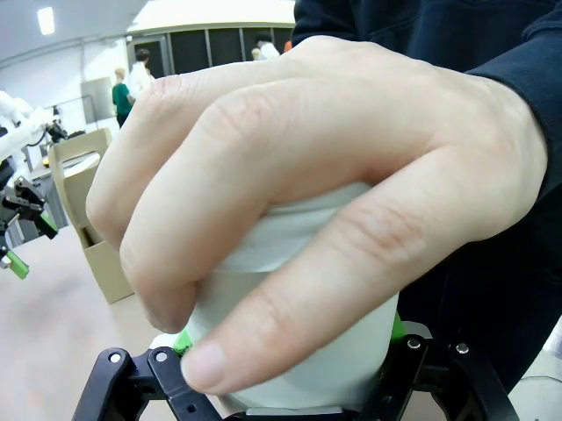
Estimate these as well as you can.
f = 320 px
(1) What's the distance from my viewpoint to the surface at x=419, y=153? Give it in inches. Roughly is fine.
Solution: Somewhere near 3 inches.
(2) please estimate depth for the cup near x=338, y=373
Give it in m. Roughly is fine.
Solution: Looks like 0.09 metres.
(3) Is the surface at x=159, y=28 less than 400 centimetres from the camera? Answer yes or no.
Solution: no
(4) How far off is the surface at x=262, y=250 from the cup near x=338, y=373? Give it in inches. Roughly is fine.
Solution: I get 2 inches.
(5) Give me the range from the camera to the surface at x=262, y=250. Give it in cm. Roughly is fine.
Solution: Close to 7 centimetres.
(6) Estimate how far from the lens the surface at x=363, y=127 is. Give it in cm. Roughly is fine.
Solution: Close to 6 centimetres.
